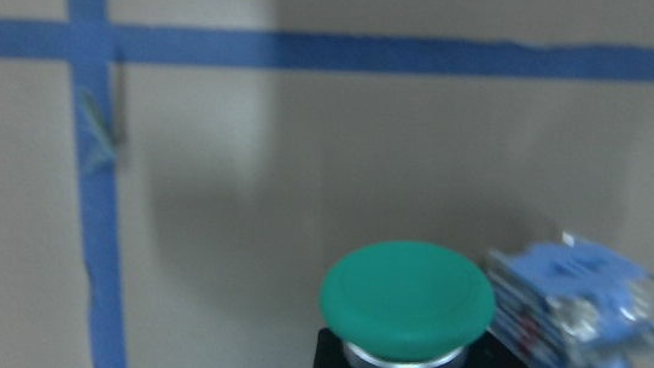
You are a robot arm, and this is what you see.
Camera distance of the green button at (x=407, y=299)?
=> 126 mm
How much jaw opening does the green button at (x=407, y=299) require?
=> 40 mm
